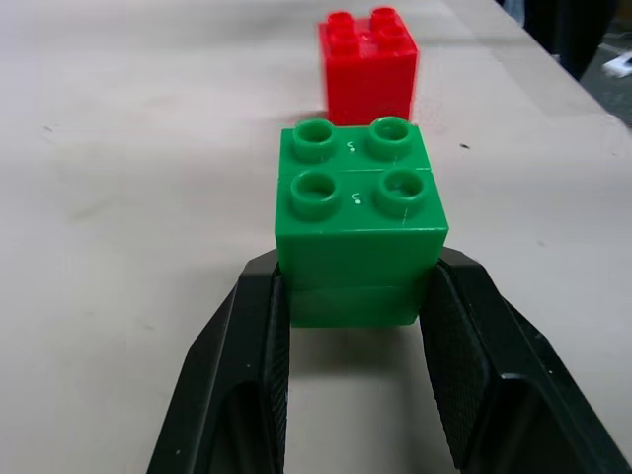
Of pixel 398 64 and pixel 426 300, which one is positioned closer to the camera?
pixel 426 300

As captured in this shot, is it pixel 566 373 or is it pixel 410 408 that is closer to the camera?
pixel 566 373

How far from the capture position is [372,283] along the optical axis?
85 mm

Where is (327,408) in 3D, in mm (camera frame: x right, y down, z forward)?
(3, 40, 91)

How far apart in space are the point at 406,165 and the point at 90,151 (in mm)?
152

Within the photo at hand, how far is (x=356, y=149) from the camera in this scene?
0.297ft

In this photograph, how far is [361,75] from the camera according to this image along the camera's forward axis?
0.130 meters

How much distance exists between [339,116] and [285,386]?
0.098 m

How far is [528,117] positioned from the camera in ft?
0.570

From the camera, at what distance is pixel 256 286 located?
0.251 feet

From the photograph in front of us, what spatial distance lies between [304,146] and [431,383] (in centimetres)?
6.2

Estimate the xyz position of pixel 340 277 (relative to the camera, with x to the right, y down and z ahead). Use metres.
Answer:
(0.005, 0.008, 0.083)

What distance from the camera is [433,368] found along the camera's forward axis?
8.4 cm

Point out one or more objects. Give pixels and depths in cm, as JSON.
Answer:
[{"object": "studded green cube", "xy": [357, 220], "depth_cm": 7.5}]

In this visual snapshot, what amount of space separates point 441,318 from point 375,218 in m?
0.024

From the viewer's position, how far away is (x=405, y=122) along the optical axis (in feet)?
0.301

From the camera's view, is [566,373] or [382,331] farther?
[382,331]

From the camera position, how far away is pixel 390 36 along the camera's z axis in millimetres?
130
